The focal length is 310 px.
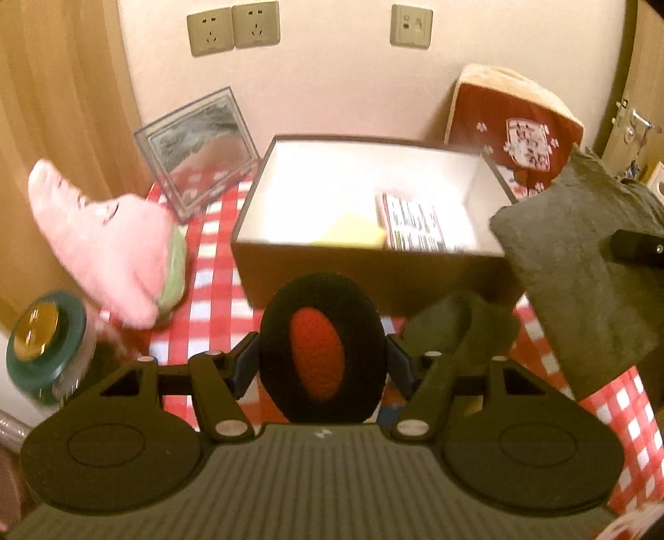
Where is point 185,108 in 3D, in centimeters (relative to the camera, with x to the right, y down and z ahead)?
(-23.0, -26.2, 43.6)

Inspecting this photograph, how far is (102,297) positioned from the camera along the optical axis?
26.1cm

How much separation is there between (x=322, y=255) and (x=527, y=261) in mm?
182

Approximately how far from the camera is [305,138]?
0.456 meters

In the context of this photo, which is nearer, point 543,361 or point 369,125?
point 543,361

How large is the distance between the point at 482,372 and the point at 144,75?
685mm

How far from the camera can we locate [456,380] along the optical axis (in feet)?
0.275

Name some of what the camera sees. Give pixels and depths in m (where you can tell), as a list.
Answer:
- grey sock (457,328): 0.282 m
- brown box (365,270): 0.306 m
- printed packet (415,224): 0.470 m
- green-lidded jar (42,345)
- pink plush (108,249): 0.270 m

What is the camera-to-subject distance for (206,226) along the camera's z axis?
48.5 cm

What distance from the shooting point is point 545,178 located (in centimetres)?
41.2

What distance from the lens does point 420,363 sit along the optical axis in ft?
0.336

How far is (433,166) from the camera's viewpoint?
0.469 meters

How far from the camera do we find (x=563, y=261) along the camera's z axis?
0.172 metres

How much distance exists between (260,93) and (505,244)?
52.8 centimetres

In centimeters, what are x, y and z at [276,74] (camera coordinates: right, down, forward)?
(-9.0, -36.7, 51.5)

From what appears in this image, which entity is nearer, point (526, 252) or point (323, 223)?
point (526, 252)

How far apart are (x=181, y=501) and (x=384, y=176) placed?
51.0cm

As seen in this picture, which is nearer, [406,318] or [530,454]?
[530,454]
